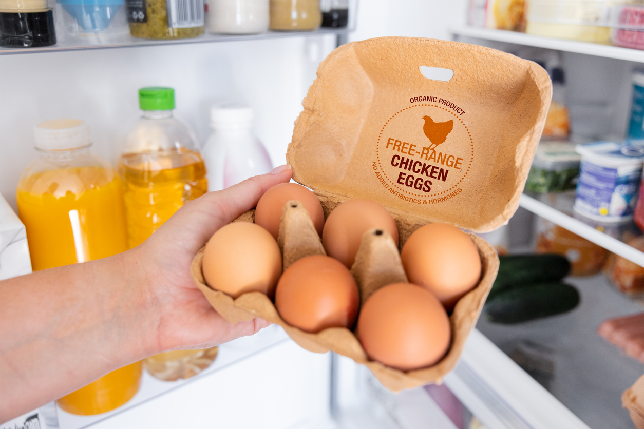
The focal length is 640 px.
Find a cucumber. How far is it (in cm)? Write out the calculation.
Position in the image: (531, 302)
Opposite edges: (484, 311), (578, 294)
Size in the image = sqrt((578 - 484)**2 + (311 - 294)**2) = 96 px
Physical size ~ 9.4 cm
Distance from the camera = focal length * physical size / size in the image = 640 * 9.4 / 96 = 62.7 cm
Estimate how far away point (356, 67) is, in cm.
41.5
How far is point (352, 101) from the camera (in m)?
0.421
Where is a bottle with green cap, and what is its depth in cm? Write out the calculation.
Position in the image: (162, 195)
Opposite edges: (154, 86), (175, 377)
Size in the image = sqrt((175 - 154)**2 + (377 - 86)**2) = 292 px
Physical size ~ 22.7 cm
Distance from the camera = focal length * physical size / size in the image = 640 * 22.7 / 292 = 49.8 cm
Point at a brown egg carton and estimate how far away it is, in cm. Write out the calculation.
Position in the image: (368, 280)
Opposite edges: (193, 262), (476, 316)
Size in the image = sqrt((476 - 193)**2 + (316 - 262)**2) = 288 px
Physical size ~ 14.7 cm
Distance from the camera = focal length * physical size / size in the image = 640 * 14.7 / 288 = 32.7 cm
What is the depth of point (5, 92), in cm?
45.2
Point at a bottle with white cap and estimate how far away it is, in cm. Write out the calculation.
Position in the image: (75, 230)
Opposite edges: (57, 121), (106, 410)
Size in the image = sqrt((106 - 57)**2 + (410 - 121)**2) = 293 px
Physical size ~ 20.5 cm
Distance from the camera = focal length * physical size / size in the image = 640 * 20.5 / 293 = 44.8 cm
